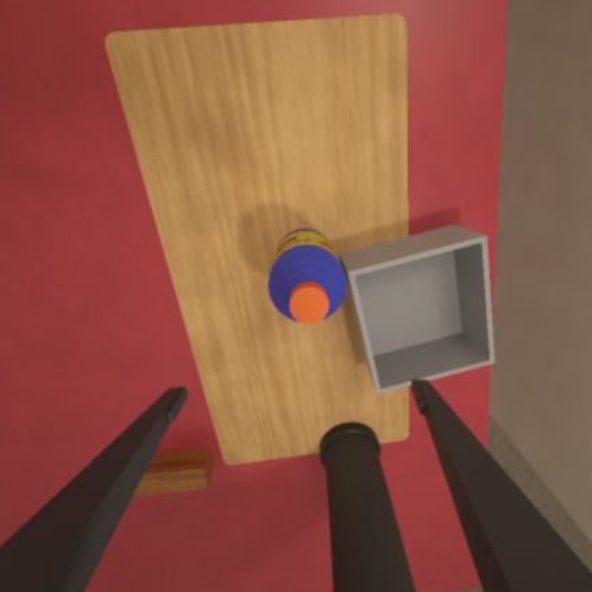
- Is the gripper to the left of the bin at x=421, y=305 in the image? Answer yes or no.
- Yes
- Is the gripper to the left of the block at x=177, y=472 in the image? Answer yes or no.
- No
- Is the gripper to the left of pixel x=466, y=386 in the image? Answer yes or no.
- Yes
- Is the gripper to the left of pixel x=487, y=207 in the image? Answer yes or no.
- Yes
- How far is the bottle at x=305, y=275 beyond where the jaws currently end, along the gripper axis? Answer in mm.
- 138 millimeters
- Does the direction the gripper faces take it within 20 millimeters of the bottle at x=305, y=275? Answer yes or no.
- Yes
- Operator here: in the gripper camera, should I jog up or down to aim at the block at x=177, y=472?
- Down
